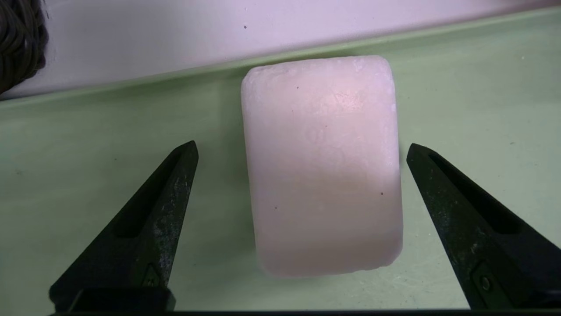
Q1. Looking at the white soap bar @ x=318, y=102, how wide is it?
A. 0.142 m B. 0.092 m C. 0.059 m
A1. C

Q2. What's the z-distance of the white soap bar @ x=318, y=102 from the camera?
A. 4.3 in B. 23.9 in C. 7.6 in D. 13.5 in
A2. A

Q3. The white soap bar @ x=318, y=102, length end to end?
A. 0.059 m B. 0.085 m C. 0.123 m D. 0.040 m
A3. B

